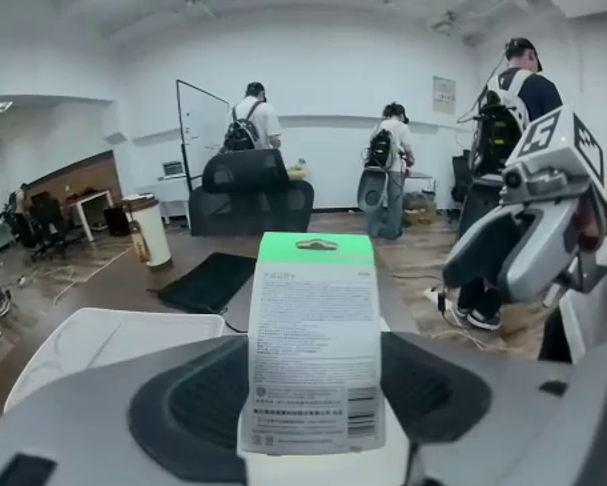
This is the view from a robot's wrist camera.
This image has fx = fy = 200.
ok so the small package at <316, 346> and point <330, 196>, which one is further away from the camera in this shot -> Point <330, 196>
Work out whether point <380, 76> or point <361, 336> is the more distant one. -> Point <380, 76>
distance from camera to point <300, 107>? -> 2.39 m
Could you estimate how far point <384, 231> is from the camera? -> 2.21 m
